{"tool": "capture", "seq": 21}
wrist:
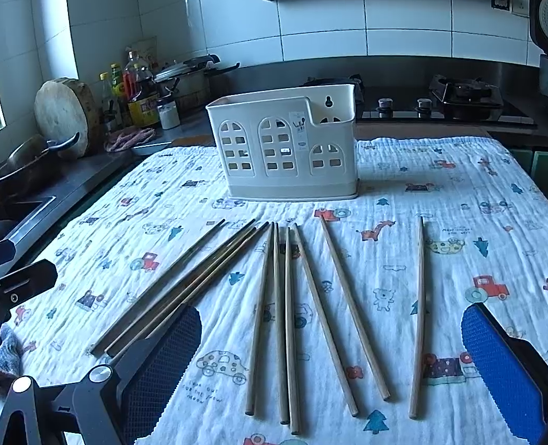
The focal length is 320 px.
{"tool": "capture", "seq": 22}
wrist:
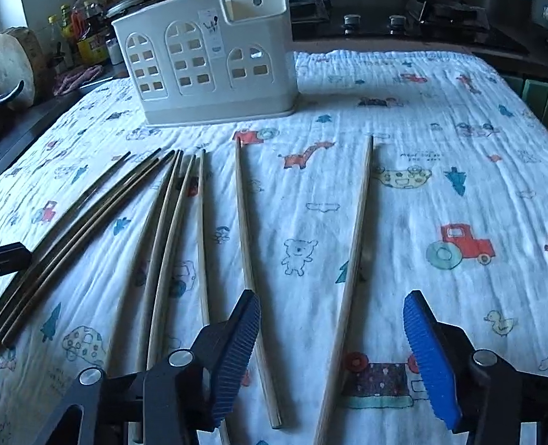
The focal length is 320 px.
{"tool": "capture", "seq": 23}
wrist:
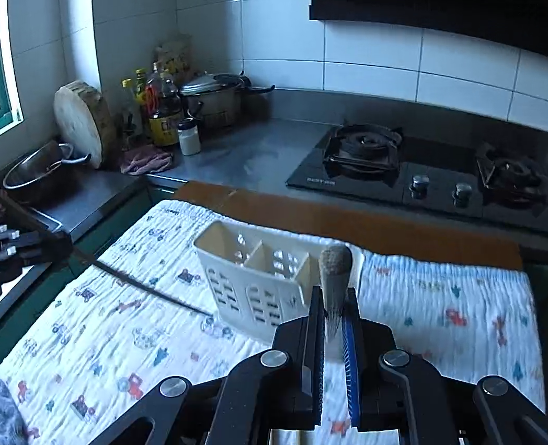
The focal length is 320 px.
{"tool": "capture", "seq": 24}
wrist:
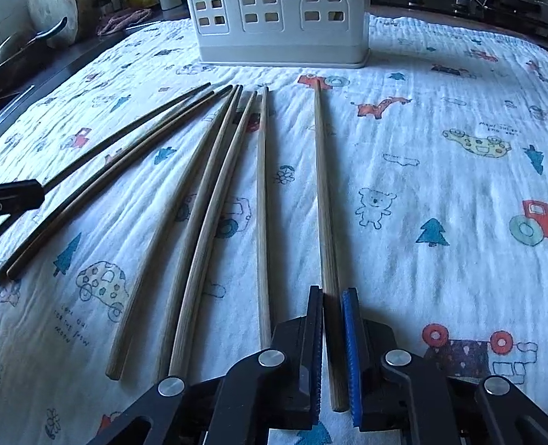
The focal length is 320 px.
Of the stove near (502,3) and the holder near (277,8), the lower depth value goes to the holder.
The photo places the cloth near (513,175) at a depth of 6.3 inches.
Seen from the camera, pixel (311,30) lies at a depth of 10.3 inches.
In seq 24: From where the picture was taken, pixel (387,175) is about 6.8 inches away.
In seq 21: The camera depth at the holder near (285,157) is 16.2 inches.
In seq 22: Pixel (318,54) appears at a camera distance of 18.0 inches.
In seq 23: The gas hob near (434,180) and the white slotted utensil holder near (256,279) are 24.6 inches apart.
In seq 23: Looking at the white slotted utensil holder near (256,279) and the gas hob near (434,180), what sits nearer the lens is the white slotted utensil holder.
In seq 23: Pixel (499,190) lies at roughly 26.9 inches from the camera.
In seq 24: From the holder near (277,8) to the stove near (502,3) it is 27.7 inches.
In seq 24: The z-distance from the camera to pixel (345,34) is 10.1 inches.
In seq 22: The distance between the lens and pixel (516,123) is 10.2 inches.
